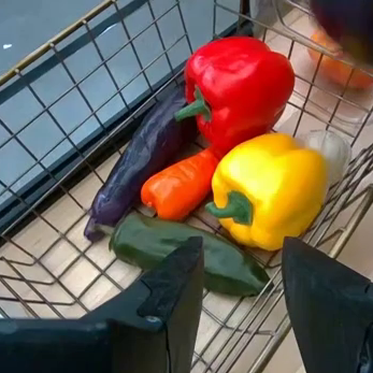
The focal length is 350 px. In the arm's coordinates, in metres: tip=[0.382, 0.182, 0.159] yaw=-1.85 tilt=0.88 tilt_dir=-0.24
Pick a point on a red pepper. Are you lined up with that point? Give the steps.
Red pepper: at (238, 88)
Where the gripper would land if lowered vertically: (235, 338)
Offset right in the picture: about 0.007 m
Offset up in the picture: about 0.151 m
Picture right, in the arm's axes = (cos(yaw), sin(yaw)) = (cos(-1.85), sin(-1.85)) = (-0.276, -0.961)
Picture up, in the arm's axes = (-sin(yaw), cos(yaw)) = (0.961, -0.276)
Move = offset right * picture right + offset up * picture up = 0.007 * (-0.276, -0.961) + 0.151 * (0.961, -0.276) = (0.143, -0.048) m
New position = tip + move = (0.382, 0.182) + (0.143, -0.048) = (0.525, 0.134) m
Distance to move = sqrt(0.143^2 + (-0.048)^2) = 0.151 m
Lined up (within 0.02 m)? 0.151 >= 0.02, so no
